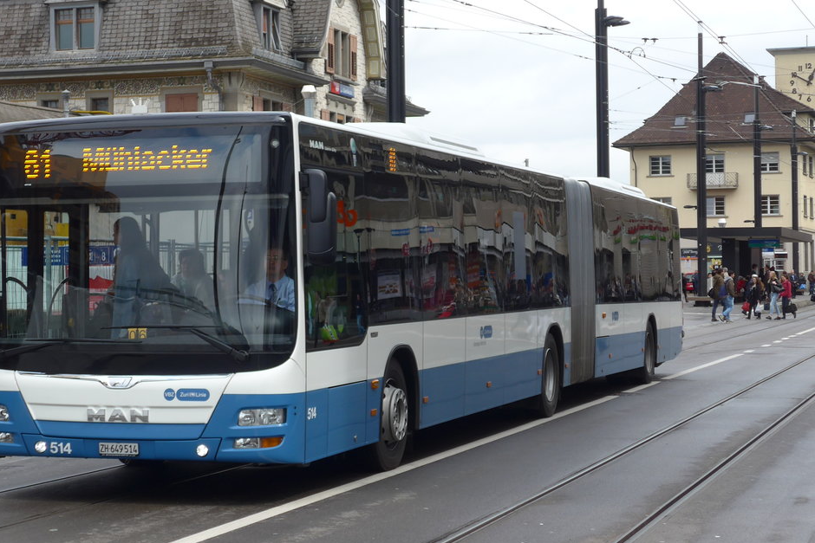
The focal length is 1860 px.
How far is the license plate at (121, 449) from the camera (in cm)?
1306.9
